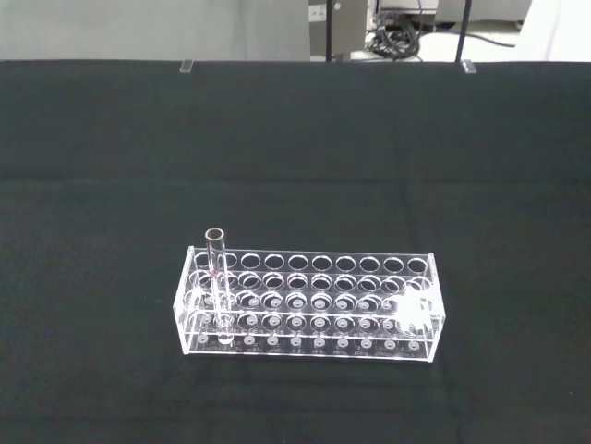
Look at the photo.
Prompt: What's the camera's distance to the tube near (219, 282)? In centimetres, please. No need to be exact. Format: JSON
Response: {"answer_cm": 52}

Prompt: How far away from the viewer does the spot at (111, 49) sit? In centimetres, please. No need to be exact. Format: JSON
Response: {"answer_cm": 177}

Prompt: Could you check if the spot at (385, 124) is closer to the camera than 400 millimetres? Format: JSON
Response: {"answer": false}

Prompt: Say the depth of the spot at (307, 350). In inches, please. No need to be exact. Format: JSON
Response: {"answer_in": 23}

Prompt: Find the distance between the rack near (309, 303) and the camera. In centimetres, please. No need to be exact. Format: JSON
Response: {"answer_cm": 57}

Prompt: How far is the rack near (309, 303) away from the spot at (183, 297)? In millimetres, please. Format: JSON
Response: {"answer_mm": 124}

